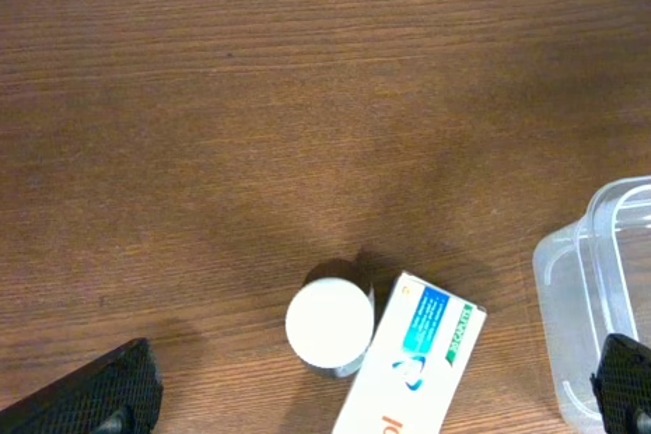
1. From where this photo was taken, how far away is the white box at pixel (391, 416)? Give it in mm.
About 221 mm from the camera.
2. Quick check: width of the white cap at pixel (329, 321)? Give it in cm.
I'd put it at 2.9 cm.
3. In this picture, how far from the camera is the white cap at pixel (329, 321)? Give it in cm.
Depth: 15.3 cm.
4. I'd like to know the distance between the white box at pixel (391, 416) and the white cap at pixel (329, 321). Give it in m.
It's about 0.096 m.
